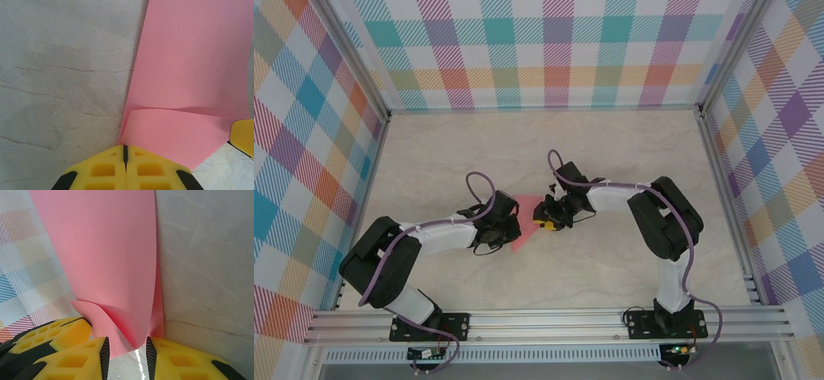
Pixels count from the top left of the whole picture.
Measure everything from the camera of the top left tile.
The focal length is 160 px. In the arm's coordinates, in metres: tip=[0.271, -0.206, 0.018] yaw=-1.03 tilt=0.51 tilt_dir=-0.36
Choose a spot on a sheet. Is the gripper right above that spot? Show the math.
Sheet: at (190, 71)
Spot straight below the gripper: (124, 152)
Error right in the picture ≈ 0.048 m
Error up in the picture ≈ 0.049 m
Picture right, in the arm's axes = (cos(yaw), sin(yaw)) = (cos(-1.03), sin(-1.03)) = (0.515, -0.857)
Picture up, in the arm's axes = (-sin(yaw), cos(yaw)) = (0.857, 0.515)
Move = error right × picture right + error up × picture up = 0.048 × (0.515, -0.857) + 0.049 × (0.857, 0.515) = (0.067, -0.016) m
Goal = tip + move = (0.271, -0.206) + (0.067, -0.016) = (0.338, -0.222) m
Length of the move = √(0.067² + (-0.016)²) = 0.069 m
Lined up (within 0.02 m)? 0.069 ≥ 0.02, so no
